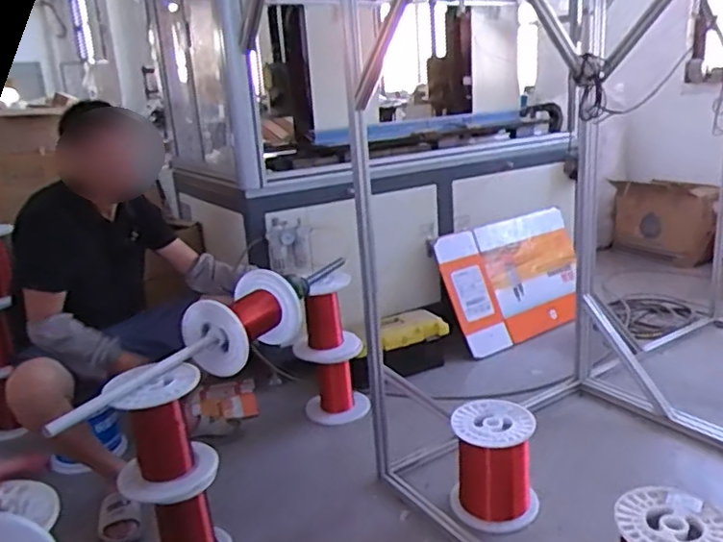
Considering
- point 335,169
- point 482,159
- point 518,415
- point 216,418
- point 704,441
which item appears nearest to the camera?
point 518,415

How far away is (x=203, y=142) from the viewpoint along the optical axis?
2.73m

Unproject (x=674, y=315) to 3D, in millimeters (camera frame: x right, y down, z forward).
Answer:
(1271, 182, 2480)

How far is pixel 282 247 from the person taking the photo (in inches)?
77.62

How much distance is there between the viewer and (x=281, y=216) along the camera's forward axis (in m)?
2.01

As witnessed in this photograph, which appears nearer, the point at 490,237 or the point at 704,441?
the point at 704,441

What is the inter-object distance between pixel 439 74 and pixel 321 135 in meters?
0.67

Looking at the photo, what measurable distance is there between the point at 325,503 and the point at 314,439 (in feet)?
0.99

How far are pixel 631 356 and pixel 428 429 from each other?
758 mm

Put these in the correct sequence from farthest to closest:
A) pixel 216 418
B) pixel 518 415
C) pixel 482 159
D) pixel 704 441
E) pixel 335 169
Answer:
pixel 482 159 → pixel 335 169 → pixel 216 418 → pixel 704 441 → pixel 518 415

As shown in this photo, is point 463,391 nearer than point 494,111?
Yes

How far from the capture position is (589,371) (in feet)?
6.58

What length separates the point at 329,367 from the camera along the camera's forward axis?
192.1cm

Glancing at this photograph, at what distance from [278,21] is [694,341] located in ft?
6.08

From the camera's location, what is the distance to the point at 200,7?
237.5 cm

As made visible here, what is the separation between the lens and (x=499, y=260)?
2447mm

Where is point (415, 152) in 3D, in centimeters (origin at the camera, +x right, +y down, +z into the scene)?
(20.6, -45.0, 231.2)

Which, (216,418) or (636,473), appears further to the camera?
(216,418)

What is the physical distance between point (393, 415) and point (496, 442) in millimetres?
511

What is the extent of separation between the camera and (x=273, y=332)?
1659mm

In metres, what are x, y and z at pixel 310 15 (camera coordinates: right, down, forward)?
(-0.183, -0.910, 2.177)

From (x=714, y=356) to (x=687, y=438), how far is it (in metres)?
0.53

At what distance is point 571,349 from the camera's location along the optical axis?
214.1 centimetres
